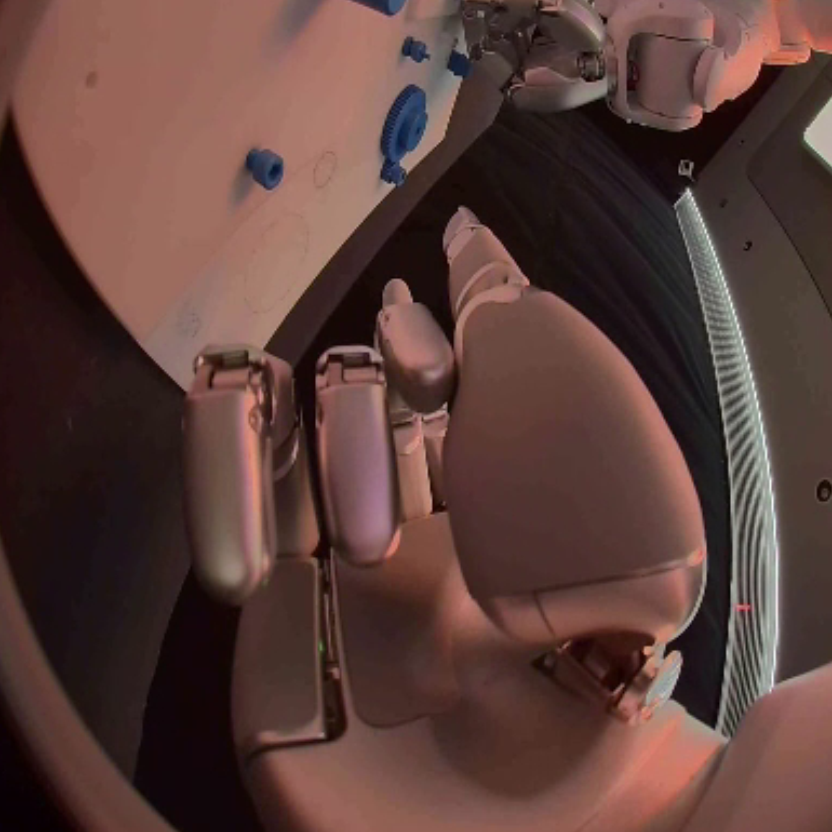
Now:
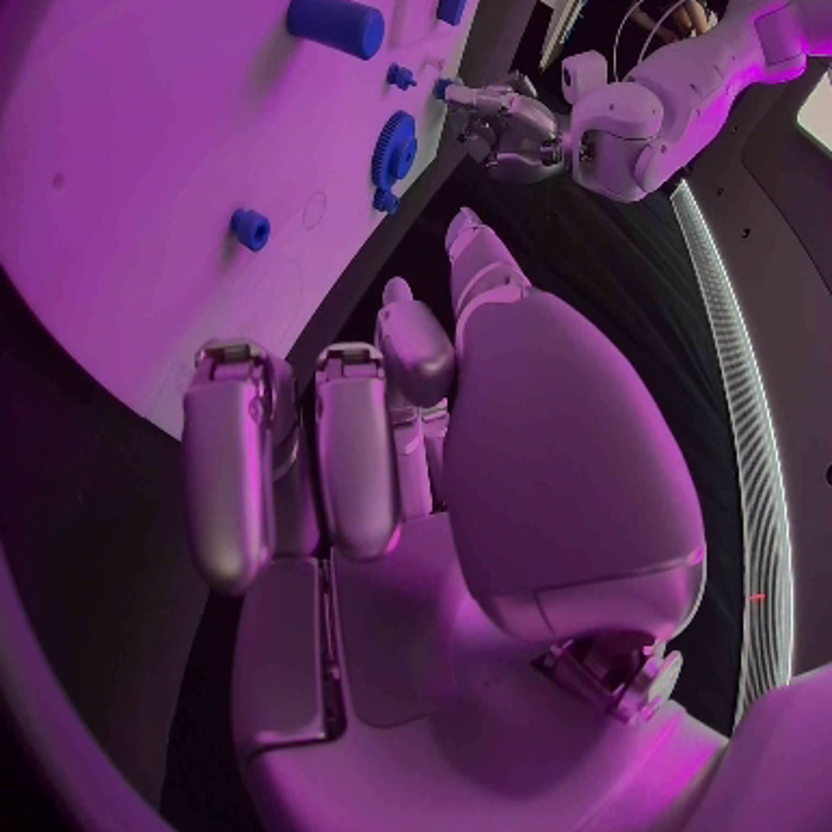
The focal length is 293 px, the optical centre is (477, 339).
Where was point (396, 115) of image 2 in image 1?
[408, 88]
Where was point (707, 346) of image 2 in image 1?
[704, 356]
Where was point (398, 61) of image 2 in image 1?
[414, 35]
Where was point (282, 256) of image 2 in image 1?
[291, 208]
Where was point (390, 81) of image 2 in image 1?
[405, 52]
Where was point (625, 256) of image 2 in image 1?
[627, 259]
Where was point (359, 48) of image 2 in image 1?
[385, 5]
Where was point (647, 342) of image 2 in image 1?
[644, 346]
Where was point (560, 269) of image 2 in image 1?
[562, 265]
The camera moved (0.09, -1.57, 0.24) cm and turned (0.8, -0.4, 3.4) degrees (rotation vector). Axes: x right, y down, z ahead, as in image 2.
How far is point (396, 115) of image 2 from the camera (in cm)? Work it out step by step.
Match in image 1: (408, 88)
Lens distortion: too large to triangulate
Depth ≈ 22.0 cm
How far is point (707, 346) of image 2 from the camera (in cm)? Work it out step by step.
Match in image 1: (704, 356)
Lens distortion: too large to triangulate
Depth ≈ 148.1 cm
